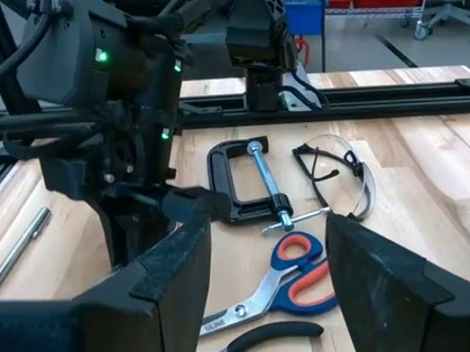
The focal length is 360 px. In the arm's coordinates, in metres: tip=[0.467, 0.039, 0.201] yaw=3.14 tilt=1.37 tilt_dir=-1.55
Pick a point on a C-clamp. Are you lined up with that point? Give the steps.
C-clamp: at (251, 181)
Going straight down, the gripper lands: below the image
Offset right in the image ≈ -0.005 m
Offset up in the image ≈ 0.280 m
Image right, in the arm's axes = (cos(yaw), sin(yaw)) = (cos(3.14), sin(3.14)) = (-1.000, 0.002)
Image up, in the arm's axes = (-sin(yaw), cos(yaw)) = (-0.002, -1.000)
Move = offset right × image right + offset up × image up = -0.005 × (-1.000, 0.002) + 0.280 × (-0.002, -1.000) = (0.004, -0.280) m
Goal = tip + move = (0.467, 0.039) + (0.004, -0.280) = (0.471, -0.241) m
Distance to move = √(0.004² + (-0.280)²) = 0.280 m
Lined up (within 0.02 m)? 0.280 ≥ 0.02, so no
